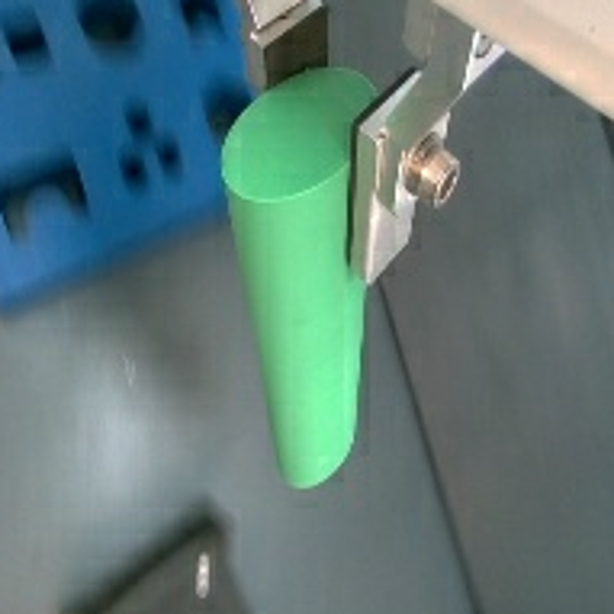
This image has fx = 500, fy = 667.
Along the camera's viewing axis, pixel (470, 448) is 18.8 inches out.
The depth of pixel (525, 268) is 17.0 inches.
Looking at pixel (1, 583) and pixel (570, 117), the one further back is pixel (570, 117).
Of the two, pixel (496, 483) and pixel (605, 191), the one nearest the camera is pixel (605, 191).
The camera is separated from pixel (477, 229) by 17.4 inches.
Going straight from pixel (570, 117) to pixel (470, 448) covers 9.3 inches.
The real-world distance between pixel (496, 483) and pixel (605, 191) is approximately 8.6 inches.
